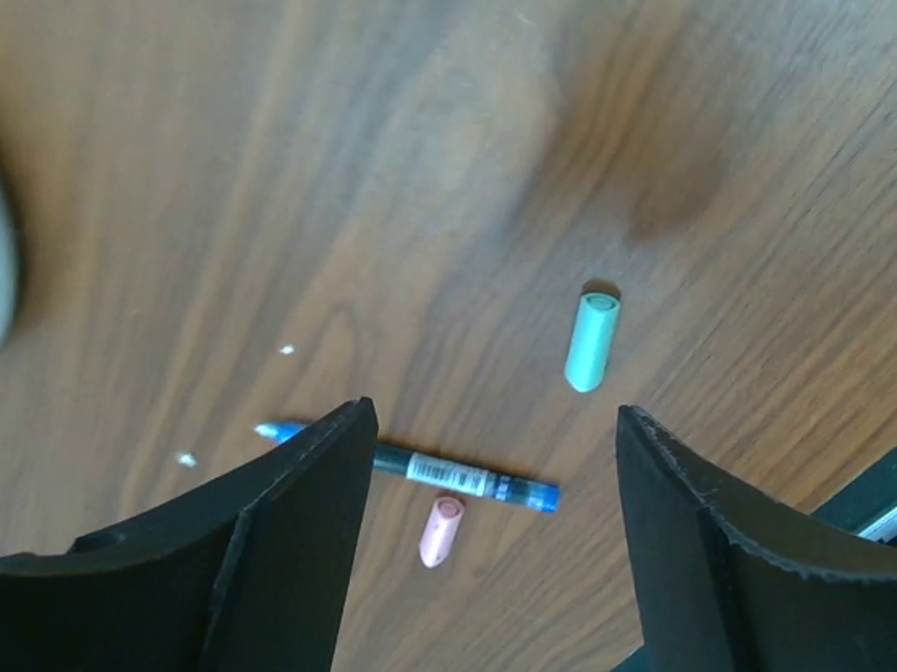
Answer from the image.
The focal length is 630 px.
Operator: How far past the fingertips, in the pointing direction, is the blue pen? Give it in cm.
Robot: 3.4 centimetres.
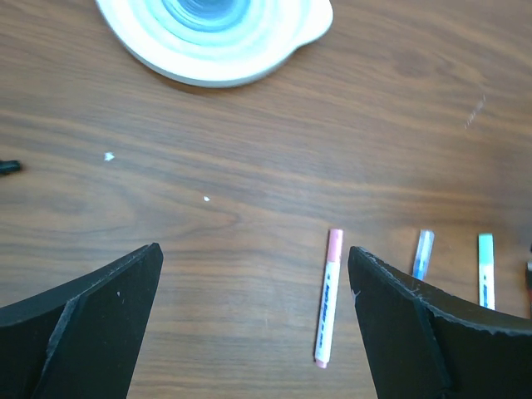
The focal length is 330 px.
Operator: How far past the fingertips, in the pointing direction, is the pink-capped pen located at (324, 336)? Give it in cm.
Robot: 2.2 centimetres.
